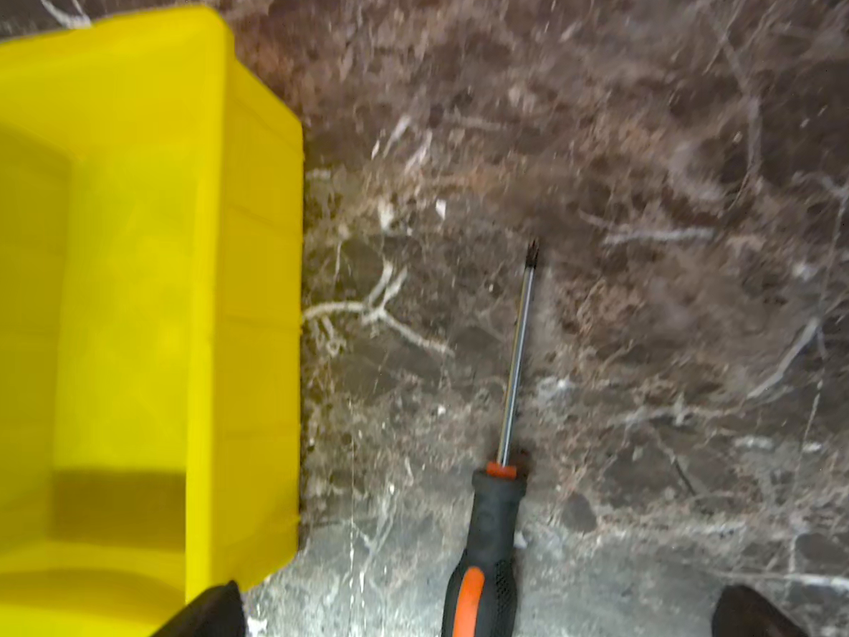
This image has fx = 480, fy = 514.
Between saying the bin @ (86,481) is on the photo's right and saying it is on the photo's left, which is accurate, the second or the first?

the second

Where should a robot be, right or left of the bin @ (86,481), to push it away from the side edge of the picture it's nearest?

left

